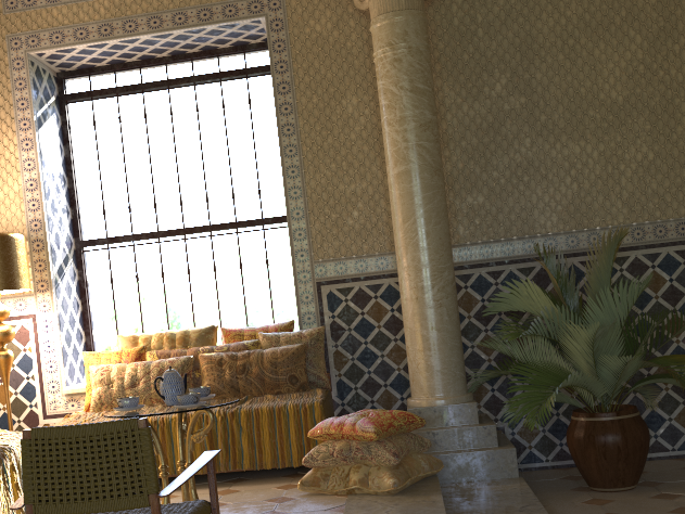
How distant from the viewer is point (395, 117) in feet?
32.5

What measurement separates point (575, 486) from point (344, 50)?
5.26 m

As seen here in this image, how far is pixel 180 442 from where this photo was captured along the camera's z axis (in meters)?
7.68

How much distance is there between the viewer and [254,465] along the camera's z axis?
935 cm

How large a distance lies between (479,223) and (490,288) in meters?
0.72

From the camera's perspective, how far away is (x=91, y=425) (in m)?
4.35

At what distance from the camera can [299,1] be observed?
1093cm

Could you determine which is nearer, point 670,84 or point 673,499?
point 673,499

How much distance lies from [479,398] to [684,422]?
2157 millimetres

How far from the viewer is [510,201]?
35.1 feet

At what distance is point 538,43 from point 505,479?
472cm

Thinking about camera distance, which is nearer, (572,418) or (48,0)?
(572,418)

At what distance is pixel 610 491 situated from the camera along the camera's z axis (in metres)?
9.07

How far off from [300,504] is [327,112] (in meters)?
4.68

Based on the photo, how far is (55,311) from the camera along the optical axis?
10.9 m

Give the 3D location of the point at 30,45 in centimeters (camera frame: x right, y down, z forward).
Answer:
(-362, -246, 1109)

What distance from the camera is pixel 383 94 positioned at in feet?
32.9

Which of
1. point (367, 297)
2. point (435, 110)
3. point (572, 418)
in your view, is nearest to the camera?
point (572, 418)

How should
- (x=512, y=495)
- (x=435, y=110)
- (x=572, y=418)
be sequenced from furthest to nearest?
(x=435, y=110)
(x=572, y=418)
(x=512, y=495)

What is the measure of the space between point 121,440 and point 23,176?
743cm

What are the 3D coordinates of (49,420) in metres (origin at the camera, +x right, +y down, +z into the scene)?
(-3.40, 1.89, 10.87)

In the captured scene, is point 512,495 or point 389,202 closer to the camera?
point 512,495

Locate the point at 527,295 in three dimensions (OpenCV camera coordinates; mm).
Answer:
(1785, 381, 9498)
